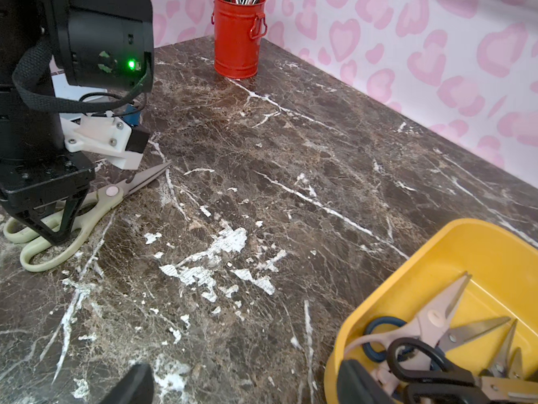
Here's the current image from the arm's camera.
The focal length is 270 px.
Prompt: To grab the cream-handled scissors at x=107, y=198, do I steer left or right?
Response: left

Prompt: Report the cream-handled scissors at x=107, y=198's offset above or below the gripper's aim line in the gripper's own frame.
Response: Down 3.1 centimeters

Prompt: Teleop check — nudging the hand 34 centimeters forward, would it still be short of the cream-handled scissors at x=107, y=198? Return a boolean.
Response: False

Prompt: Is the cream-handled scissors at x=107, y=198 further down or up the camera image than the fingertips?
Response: Up

